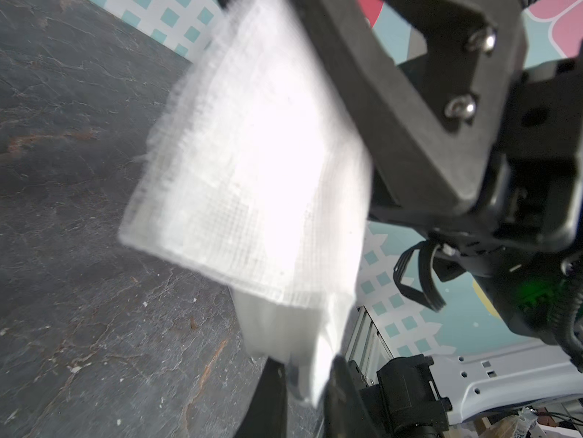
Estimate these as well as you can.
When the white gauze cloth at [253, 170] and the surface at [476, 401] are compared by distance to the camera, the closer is the white gauze cloth at [253, 170].
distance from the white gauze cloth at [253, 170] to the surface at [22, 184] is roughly 26.4 cm
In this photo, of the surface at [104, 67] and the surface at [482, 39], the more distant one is the surface at [104, 67].
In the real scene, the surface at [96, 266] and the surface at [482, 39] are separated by 28.8 cm, point to point.
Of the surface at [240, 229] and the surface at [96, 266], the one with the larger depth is the surface at [96, 266].
